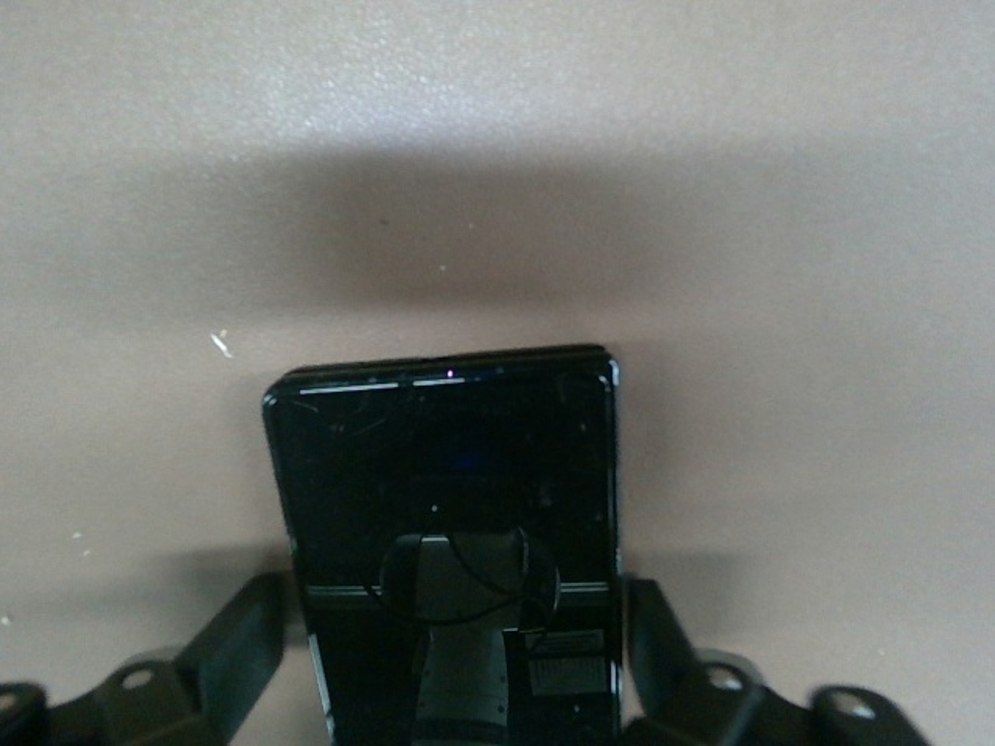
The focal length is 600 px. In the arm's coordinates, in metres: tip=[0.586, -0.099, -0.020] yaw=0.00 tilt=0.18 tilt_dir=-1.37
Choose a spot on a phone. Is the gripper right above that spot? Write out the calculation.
Phone: at (437, 477)
Spot straight below the gripper: (461, 594)
Gap right in the picture ≈ -0.003 m
Gap up in the picture ≈ 0.048 m
Picture right, in the arm's axes = (cos(yaw), sin(yaw)) = (cos(0.00), sin(0.00)) = (1.000, 0.000)
Picture up, in the arm's axes = (-sin(yaw), cos(yaw)) = (0.000, 1.000)
Move = gap right * picture right + gap up * picture up = -0.003 * (1.000, 0.000) + 0.048 * (0.000, 1.000) = (-0.003, 0.048) m
New position = tip + move = (0.586, -0.099) + (-0.003, 0.048) = (0.583, -0.051) m
Length of the move = sqrt((-0.003)^2 + 0.048^2) = 0.048 m
Lined up (within 0.02 m)? 0.048 >= 0.02, so no
